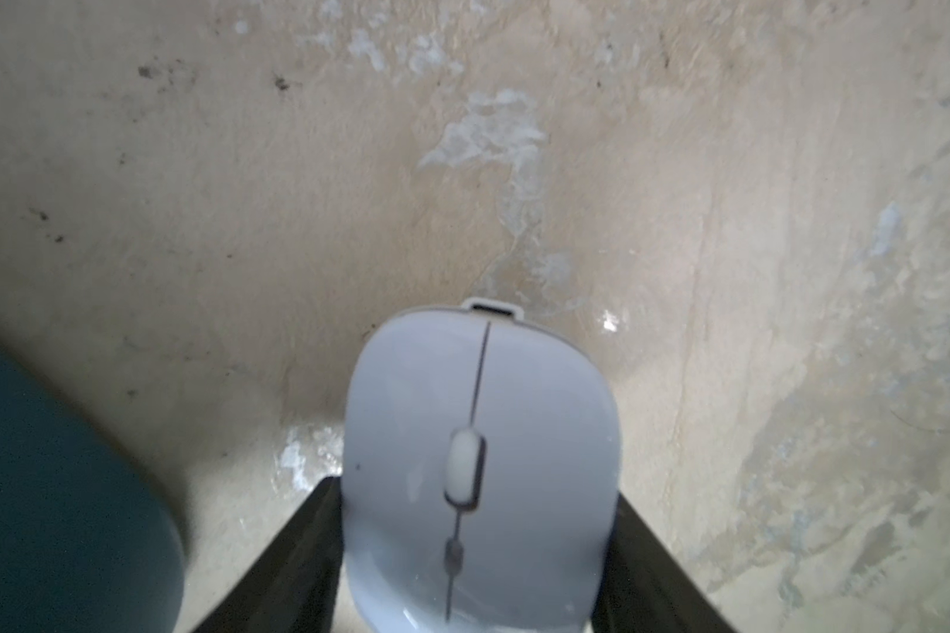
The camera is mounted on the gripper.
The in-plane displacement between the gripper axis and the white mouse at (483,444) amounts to 0.3 centimetres to the right and 2.7 centimetres up.
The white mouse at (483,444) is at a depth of 7.5 centimetres.
